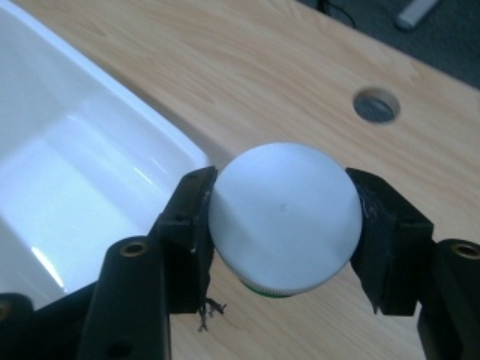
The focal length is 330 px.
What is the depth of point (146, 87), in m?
0.365
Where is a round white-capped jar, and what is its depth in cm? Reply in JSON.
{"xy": [284, 215], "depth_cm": 8.5}
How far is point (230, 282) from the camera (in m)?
0.272
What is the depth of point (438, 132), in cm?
33.1
